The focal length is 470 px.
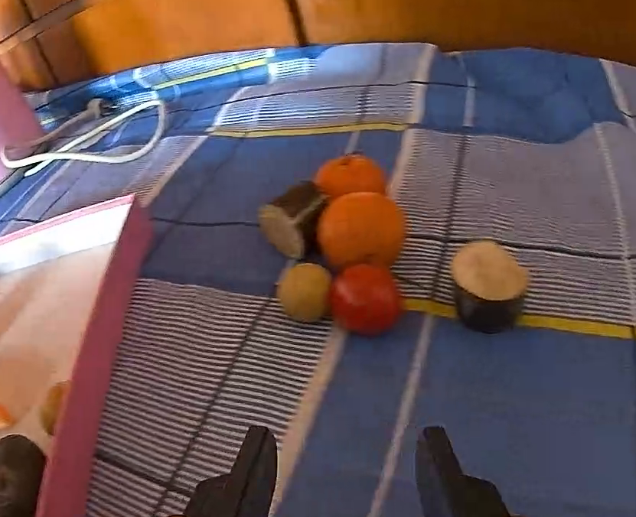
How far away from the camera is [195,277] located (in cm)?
25.8

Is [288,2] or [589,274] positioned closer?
[589,274]

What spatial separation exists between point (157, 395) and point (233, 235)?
0.111 m

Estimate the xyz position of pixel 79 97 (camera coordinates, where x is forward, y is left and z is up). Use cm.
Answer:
(55.9, 32.5, 22.7)

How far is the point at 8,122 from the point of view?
0.447m

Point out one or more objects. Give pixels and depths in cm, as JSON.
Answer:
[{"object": "large orange", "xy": [360, 229], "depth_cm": 21.3}, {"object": "red tomato", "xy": [367, 298], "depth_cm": 19.3}, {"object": "checked blue bedspread", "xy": [624, 255], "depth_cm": 20.1}]

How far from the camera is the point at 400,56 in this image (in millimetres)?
381

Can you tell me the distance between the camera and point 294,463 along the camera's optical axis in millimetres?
162

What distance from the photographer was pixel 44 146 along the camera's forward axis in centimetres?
50.0

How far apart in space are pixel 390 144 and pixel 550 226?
12.8 centimetres

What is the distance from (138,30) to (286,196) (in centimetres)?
40.7

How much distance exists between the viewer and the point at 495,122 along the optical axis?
0.305 meters

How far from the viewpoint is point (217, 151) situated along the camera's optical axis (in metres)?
0.362

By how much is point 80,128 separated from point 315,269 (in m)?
0.471

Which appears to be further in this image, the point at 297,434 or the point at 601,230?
the point at 601,230

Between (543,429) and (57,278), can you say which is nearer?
(543,429)

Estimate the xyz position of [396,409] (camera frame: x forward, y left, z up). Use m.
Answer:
(0.171, -0.030, -0.057)

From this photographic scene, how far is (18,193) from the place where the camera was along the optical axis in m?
0.438
